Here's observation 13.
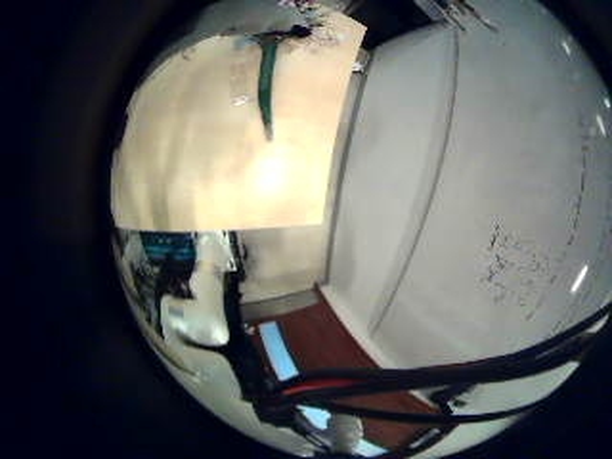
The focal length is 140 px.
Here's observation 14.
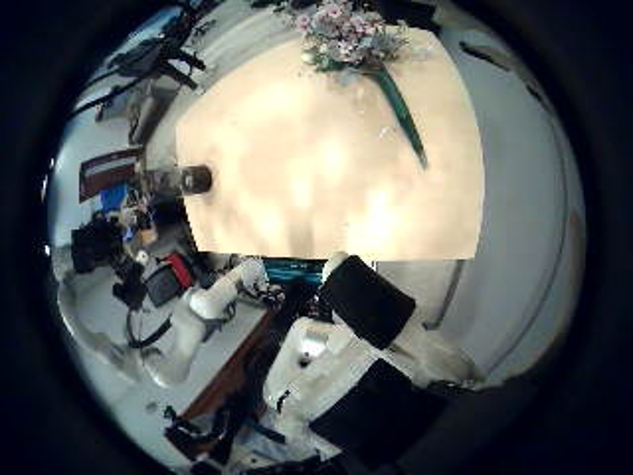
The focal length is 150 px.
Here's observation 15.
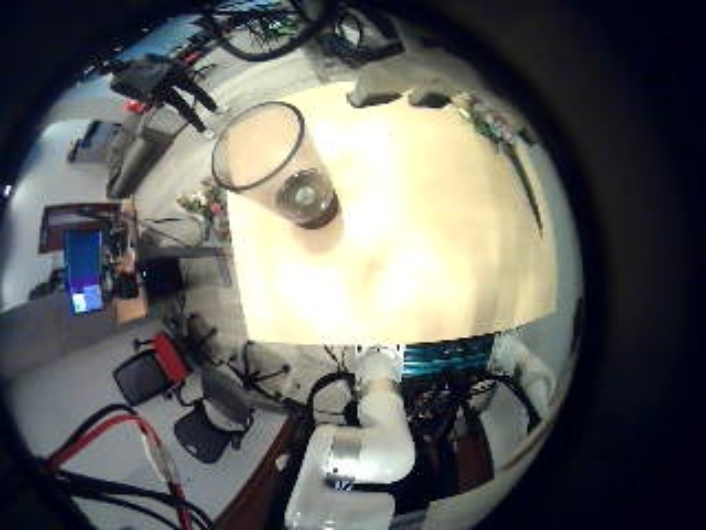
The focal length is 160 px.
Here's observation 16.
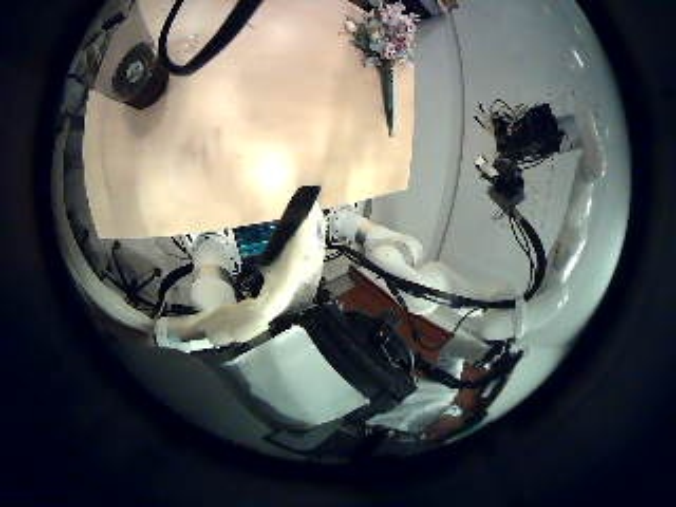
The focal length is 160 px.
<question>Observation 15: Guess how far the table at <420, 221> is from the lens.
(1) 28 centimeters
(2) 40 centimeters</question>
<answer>1</answer>
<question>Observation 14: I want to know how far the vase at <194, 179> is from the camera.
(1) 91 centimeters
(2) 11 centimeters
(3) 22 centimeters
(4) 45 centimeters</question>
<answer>4</answer>
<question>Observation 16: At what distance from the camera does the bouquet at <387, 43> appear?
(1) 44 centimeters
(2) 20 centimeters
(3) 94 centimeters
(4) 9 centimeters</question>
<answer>1</answer>
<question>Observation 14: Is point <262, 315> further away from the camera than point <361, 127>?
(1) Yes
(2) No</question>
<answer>1</answer>
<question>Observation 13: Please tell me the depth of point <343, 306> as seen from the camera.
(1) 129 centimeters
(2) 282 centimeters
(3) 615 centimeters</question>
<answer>1</answer>
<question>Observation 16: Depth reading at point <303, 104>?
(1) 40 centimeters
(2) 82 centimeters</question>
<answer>1</answer>
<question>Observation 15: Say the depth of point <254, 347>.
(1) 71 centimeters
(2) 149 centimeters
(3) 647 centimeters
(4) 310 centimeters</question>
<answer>2</answer>
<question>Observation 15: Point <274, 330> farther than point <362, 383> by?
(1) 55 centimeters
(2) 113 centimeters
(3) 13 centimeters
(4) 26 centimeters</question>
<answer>3</answer>
